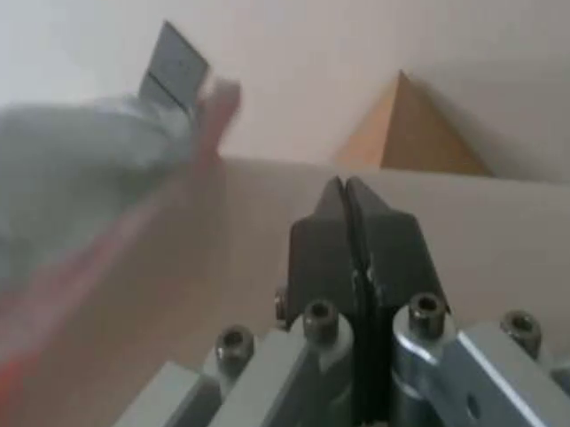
[request] Quick check: how far is the surface at (475, 78) from the surface at (534, 119)? Use inches. Answer in a sentence.
[reply] Measured point to point, the surface at (475, 78) and the surface at (534, 119) are 3.8 in apart.
[request] Which lies at the greater depth: the surface at (394, 41) or the surface at (134, 55)? Answer in a sentence.
[reply] Between the surface at (394, 41) and the surface at (134, 55), the object deeper in the scene is the surface at (134, 55).
[request] Let me know the depth of the surface at (413, 142). Use inches. Answer in a sentence.
[reply] In camera coordinates, the surface at (413, 142) has a depth of 21.6 in.
[request] If I'm looking through this camera, how far away is the surface at (1, 34)? Use inches. Answer in a sentence.
[reply] Seen from the camera, the surface at (1, 34) lies at a depth of 32.1 in.
[request] how far is the surface at (413, 142) from the surface at (134, 55) in real life
Use inches. Answer in a sentence.
[reply] As the crow flies, the surface at (134, 55) to the surface at (413, 142) is 20.1 in.
